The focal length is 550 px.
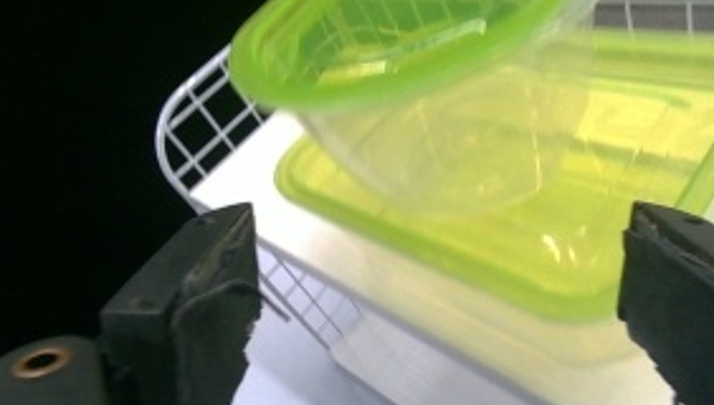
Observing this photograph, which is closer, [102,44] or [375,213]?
[375,213]

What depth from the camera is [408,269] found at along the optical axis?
0.222 metres

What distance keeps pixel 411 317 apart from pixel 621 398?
77mm

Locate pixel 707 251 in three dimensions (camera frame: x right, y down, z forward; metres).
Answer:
(0.051, 0.007, 0.075)

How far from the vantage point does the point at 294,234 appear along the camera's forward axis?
10.60 inches

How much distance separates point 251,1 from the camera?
4.062ft

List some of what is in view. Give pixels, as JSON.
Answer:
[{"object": "tilted container", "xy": [429, 18]}]

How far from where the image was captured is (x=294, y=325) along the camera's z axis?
508 millimetres

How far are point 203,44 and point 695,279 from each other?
123.3 centimetres

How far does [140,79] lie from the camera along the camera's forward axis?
113.5cm

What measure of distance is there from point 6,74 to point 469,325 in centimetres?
105.8

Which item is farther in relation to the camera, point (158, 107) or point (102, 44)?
point (158, 107)

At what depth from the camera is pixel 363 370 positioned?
0.421 m

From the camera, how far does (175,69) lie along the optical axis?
117.3 centimetres

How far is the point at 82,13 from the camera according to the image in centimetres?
103.6

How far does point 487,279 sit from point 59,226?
115.4 cm

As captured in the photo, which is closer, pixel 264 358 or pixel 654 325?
pixel 654 325

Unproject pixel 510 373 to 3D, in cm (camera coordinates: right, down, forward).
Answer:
(4.9, 5.4, 17.2)
